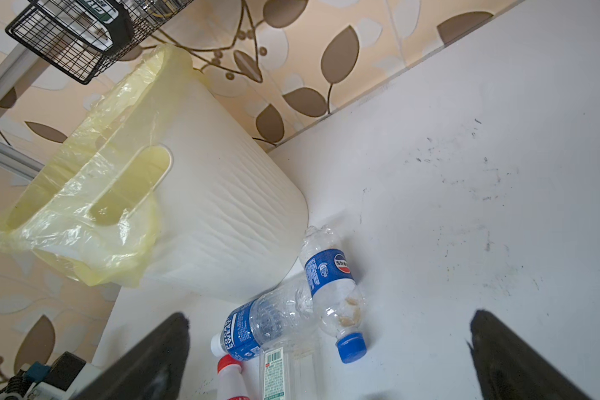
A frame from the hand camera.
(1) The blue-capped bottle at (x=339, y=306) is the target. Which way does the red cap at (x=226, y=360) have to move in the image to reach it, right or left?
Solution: Right
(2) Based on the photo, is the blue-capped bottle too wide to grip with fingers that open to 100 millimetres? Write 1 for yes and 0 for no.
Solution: 0
